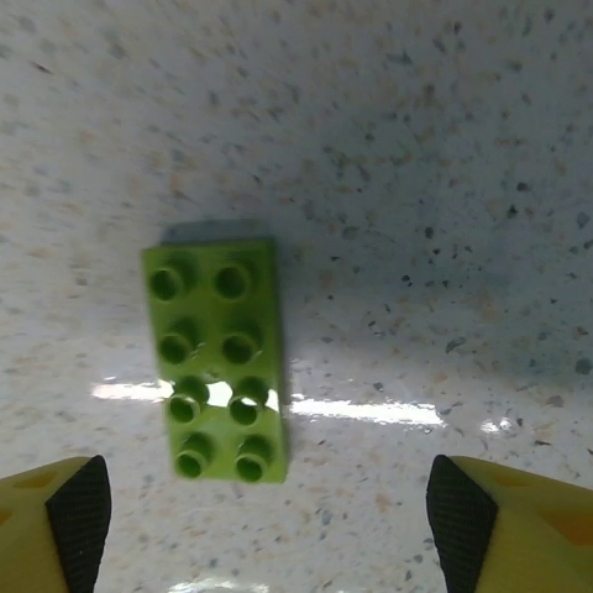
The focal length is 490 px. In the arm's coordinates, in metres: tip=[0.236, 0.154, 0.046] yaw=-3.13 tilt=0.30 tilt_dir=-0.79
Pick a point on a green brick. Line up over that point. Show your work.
Green brick: at (211, 290)
Where the gripper would land: (297, 398)
Offset right in the picture ≈ -0.018 m
Offset up in the picture ≈ 0.032 m
Picture right, in the arm's axes = (cos(yaw), sin(yaw)) = (cos(-3.13), sin(-3.13)) = (-1.000, -0.012)
Picture up, in the arm's axes = (-sin(yaw), cos(yaw)) = (0.012, -1.000)
Move = offset right × picture right + offset up × picture up = -0.018 × (-1.000, -0.012) + 0.032 × (0.012, -1.000) = (0.018, -0.032) m
Target = tip + move = (0.236, 0.154) + (0.018, -0.032) = (0.254, 0.122) m
Length of the move = √(0.018² + (-0.032)²) = 0.037 m
Lined up already (within 0.02 m)? 0.037 ≥ 0.02, so no
